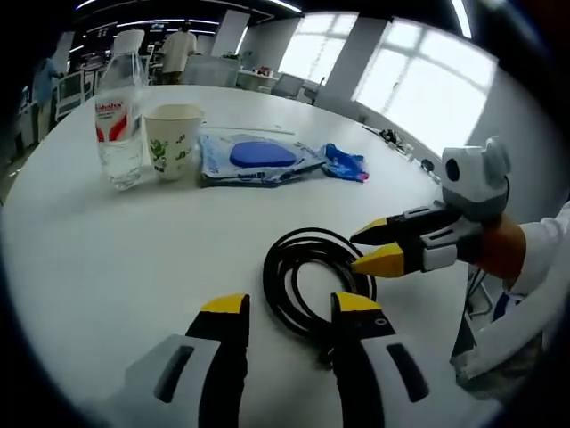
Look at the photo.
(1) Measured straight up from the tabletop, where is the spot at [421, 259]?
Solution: 7.8 centimetres
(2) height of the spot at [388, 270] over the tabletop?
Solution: 5.2 centimetres
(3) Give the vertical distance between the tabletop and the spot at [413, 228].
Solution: 6.6 centimetres
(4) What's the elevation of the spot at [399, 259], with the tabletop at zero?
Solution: 6.6 centimetres
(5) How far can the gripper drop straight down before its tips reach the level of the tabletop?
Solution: 3.1 centimetres
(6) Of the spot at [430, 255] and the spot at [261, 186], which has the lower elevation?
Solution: the spot at [261, 186]
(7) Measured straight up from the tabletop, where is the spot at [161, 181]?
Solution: 0.0 centimetres
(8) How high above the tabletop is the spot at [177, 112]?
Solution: 7.5 centimetres
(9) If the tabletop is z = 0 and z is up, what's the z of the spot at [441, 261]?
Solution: 8.9 centimetres
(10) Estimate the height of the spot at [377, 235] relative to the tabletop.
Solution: 3.6 centimetres
